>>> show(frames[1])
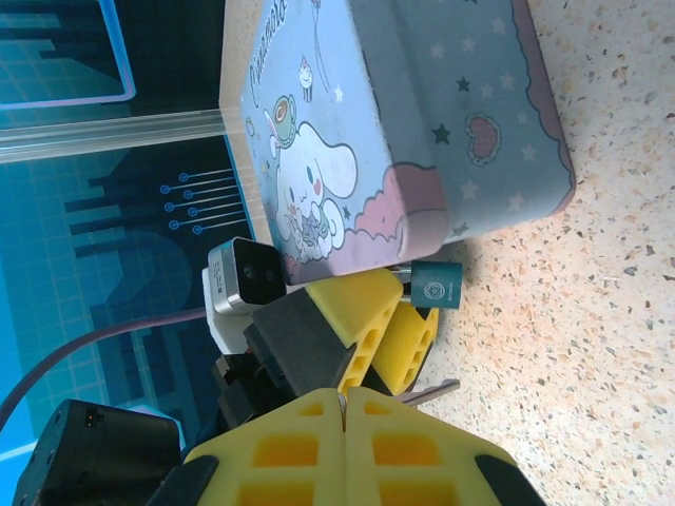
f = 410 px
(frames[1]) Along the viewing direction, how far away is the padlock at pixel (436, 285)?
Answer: I'd say 20.4 centimeters.
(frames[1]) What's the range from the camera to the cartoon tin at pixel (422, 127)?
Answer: 12.4 centimeters.
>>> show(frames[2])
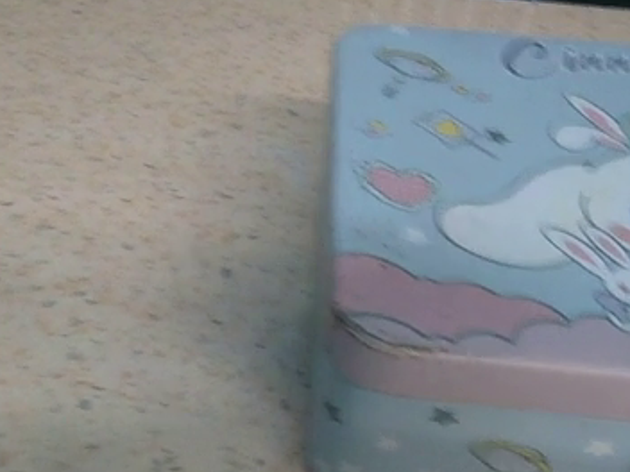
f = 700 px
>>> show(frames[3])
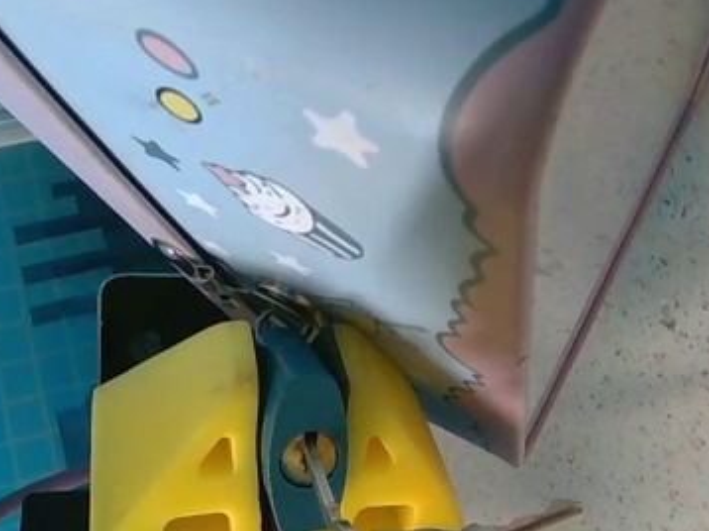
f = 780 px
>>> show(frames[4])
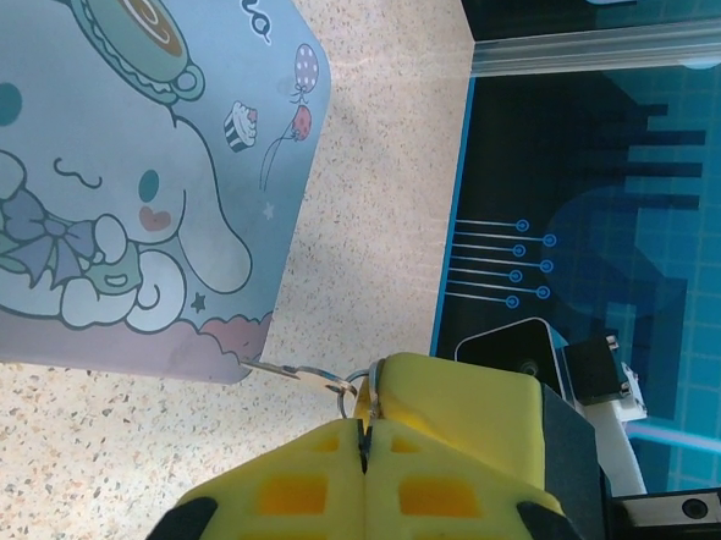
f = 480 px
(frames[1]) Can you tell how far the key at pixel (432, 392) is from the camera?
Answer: It's roughly 24.6 centimeters from the lens.
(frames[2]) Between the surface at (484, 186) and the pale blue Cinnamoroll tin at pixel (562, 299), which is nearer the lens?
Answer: I'd say the pale blue Cinnamoroll tin at pixel (562, 299).
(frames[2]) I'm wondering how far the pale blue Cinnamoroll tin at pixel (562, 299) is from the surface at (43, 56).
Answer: Roughly 28.8 centimeters.
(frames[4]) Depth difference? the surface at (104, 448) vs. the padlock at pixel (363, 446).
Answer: The surface at (104, 448) is farther by 12.1 centimeters.
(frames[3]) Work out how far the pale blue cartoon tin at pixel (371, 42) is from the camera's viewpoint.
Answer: I'd estimate 5.8 centimeters.
